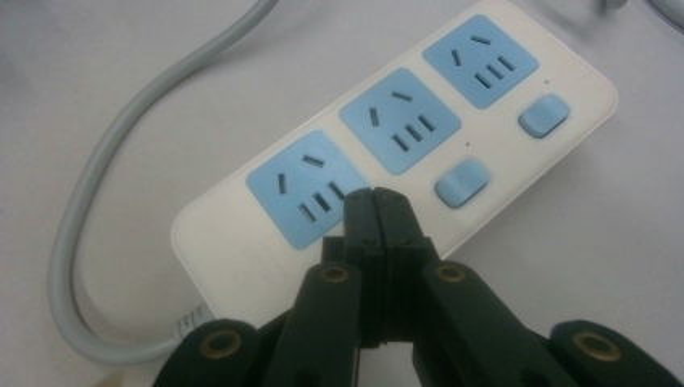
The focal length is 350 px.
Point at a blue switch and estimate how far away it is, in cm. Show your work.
Pixel: (463, 181)
Endpoints: (442, 199), (483, 167)
Size in pixels = sqrt((483 - 442)**2 + (199 - 167)**2) = 52 px
Actual size ~ 1.9 cm
Depth = focal length * actual size / size in pixels = 350 * 1.9 / 52 = 12.8 cm
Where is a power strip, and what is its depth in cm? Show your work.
Pixel: (454, 126)
Endpoints: (209, 306), (571, 52)
Size in pixels = sqrt((571 - 209)**2 + (306 - 52)**2) = 442 px
Actual size ~ 16.4 cm
Depth = focal length * actual size / size in pixels = 350 * 16.4 / 442 = 13.0 cm
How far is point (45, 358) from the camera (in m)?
0.14
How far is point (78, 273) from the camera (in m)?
0.15
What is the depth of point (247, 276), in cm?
11.5
